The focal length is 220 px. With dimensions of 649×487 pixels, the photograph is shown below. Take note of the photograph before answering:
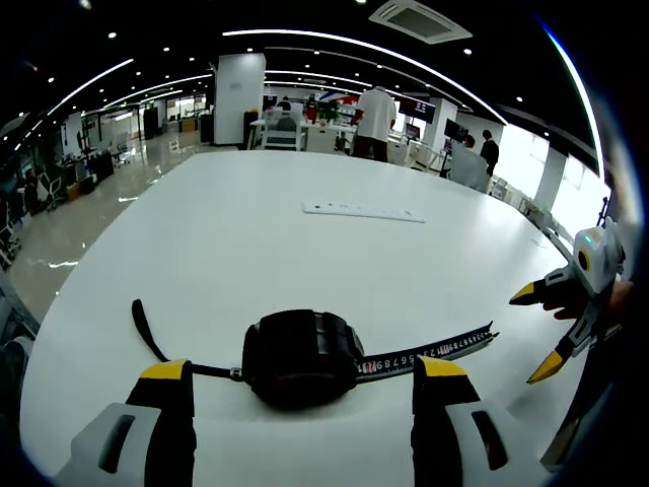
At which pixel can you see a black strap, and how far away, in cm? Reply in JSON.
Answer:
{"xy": [144, 325], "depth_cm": 17.5}

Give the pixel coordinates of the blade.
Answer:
(426, 355)

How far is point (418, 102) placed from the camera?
2.74 metres

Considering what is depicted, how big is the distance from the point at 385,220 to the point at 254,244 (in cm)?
27.5

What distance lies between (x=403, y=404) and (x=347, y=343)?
10.6 cm

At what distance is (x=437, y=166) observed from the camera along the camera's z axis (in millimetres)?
4521

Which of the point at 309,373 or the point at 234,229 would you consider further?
the point at 234,229

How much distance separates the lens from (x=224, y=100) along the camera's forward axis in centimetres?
423.4

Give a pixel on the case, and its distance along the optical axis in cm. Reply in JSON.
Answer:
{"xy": [301, 358], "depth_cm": 11.5}

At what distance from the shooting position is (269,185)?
510 mm

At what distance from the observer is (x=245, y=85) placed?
162.59 inches

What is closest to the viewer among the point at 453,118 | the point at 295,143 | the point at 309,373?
the point at 309,373

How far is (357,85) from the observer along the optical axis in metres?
5.21

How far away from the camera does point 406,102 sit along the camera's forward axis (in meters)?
2.86

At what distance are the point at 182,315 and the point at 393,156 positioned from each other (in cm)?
363.4

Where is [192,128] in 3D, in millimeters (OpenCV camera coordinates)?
(-3453, -3679, 4706)

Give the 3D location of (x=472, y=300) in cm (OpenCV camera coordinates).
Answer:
(25.6, 7.1, 27.2)

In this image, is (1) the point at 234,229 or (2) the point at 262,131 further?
(2) the point at 262,131

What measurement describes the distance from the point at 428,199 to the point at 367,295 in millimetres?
525

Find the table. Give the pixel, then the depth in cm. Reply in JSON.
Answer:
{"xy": [254, 233], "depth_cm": 33.8}

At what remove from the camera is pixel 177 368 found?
0.07 meters
